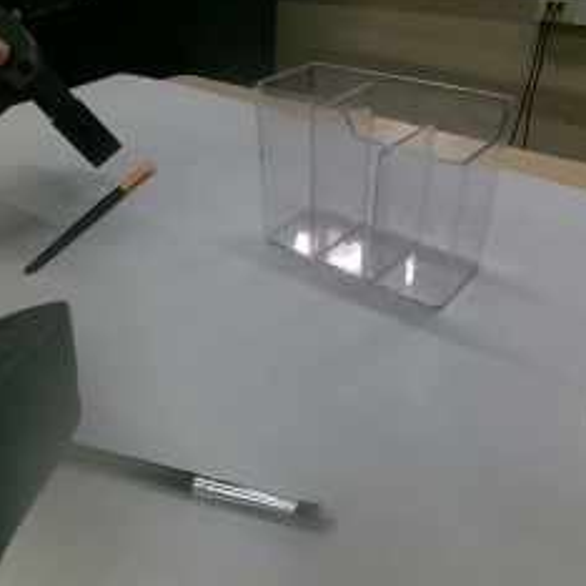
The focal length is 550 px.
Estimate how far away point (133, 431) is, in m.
0.232
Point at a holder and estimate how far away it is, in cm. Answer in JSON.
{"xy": [381, 143], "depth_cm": 26.1}
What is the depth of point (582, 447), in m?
0.217
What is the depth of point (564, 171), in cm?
47.5
